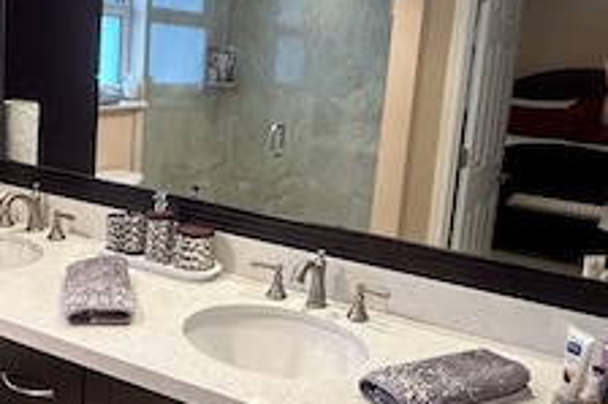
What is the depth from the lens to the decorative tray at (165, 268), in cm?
187.4
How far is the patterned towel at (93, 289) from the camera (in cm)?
157.5
